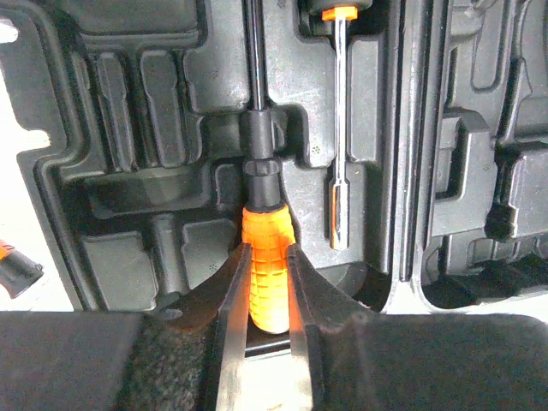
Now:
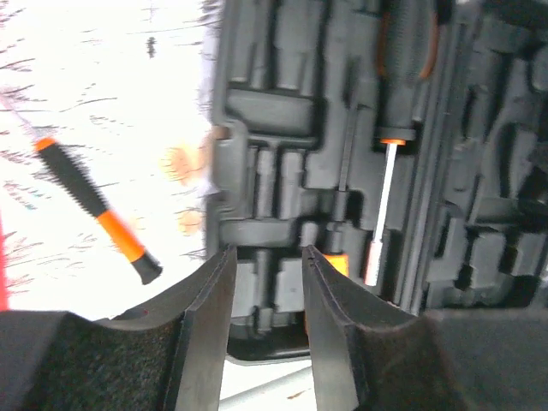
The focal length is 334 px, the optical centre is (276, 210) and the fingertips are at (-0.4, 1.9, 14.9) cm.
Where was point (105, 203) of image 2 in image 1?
out of view
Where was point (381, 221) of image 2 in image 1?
[341, 150]
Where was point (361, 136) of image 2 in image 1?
[277, 12]
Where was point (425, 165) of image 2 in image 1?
[399, 48]
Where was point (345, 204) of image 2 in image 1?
[271, 129]
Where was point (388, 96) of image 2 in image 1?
out of view
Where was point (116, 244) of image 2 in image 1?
out of view
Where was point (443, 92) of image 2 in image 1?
out of view
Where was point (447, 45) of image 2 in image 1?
out of view
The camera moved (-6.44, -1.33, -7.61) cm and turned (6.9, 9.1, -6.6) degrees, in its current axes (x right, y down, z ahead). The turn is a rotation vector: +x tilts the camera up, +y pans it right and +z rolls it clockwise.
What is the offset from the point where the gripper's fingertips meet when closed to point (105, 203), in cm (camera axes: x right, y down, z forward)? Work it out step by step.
In image 1: out of view, so can't triangulate
Depth by eye ≈ 18.4 cm
Right of the camera = (x − centre x) × depth / focal length = (105 − 276) × 18.4 / 334 = -9.4 cm
Down from the camera = (y − centre y) × depth / focal length = (203 − 210) × 18.4 / 334 = -0.4 cm
Offset = (right, down, depth) − fingertips = (-9.4, -0.4, 18.4) − (-0.4, 1.9, 14.9) = (-9.0, -2.3, 3.5) cm
Is that point where the fingertips would close? no
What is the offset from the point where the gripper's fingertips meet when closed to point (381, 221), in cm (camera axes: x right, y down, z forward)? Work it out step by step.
In image 1: (341, 150)
Lens distortion: small
Corrected for the turn = (341, 150) rotated by (-6.9, -9.1, 6.6) degrees = (291, 196)
Shift in x = 291 − 381 = -90 px
Pixels from centre = 291 − 276 = 15 px
Depth = (focal length × move right − pixels from centre × move ahead) / shift = (334 × (-6.44) − 15 × (-7.61)) / (-90) = (-2150.96 − (-114.15)) / (-90) = -2036.81 / (-90) = 22.6 cm
Right of the camera = (x − centre x) × depth / focal length = (381 − 276) × 22.6 / 334 = 7.1 cm
Down from the camera = (y − centre y) × depth / focal length = (221 − 210) × 22.6 / 334 = 0.7 cm
Offset = (right, down, depth) − fingertips = (7.1, 0.7, 22.6) − (-0.4, 1.9, 14.9) = (7.5, -1.2, 7.7) cm
Is that point where the fingertips would close? no
